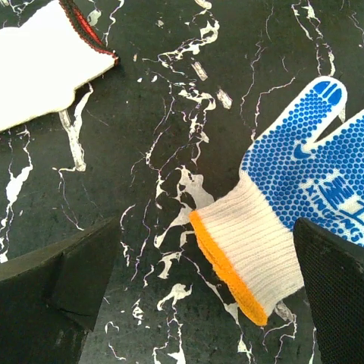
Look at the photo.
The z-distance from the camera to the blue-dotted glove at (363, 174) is 199 millimeters.
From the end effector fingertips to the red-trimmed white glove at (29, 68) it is 194 millimeters.
